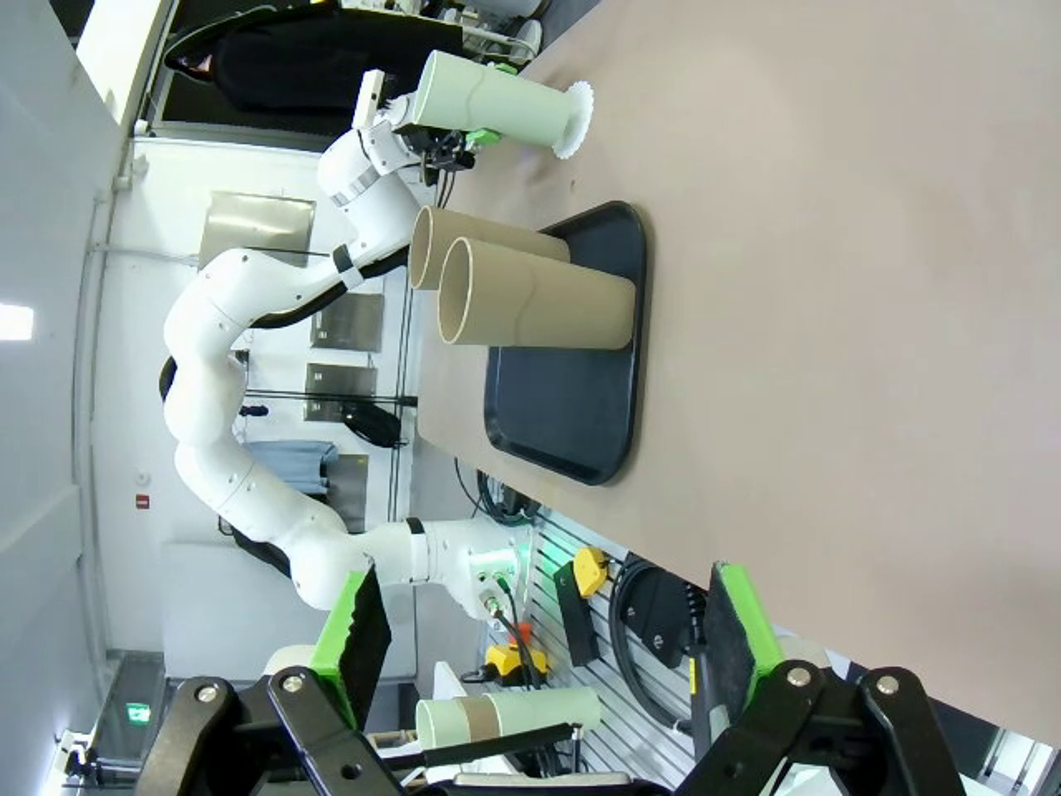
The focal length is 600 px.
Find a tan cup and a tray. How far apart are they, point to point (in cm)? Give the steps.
Tan cup: pixel (503, 297), depth ≈ 44.4 cm
Tray: pixel (561, 405), depth ≈ 63.3 cm
Gap in the image plane ≈ 9.4 cm
Depth gap = 63.3 - 44.4 = 18.9 cm
Total distance = √(gap in the image plane² + depth gap²) = √(9.4² + 18.9²) = 21.1 cm
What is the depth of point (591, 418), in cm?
57.5
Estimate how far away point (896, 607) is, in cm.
27.5
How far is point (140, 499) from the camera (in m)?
3.716
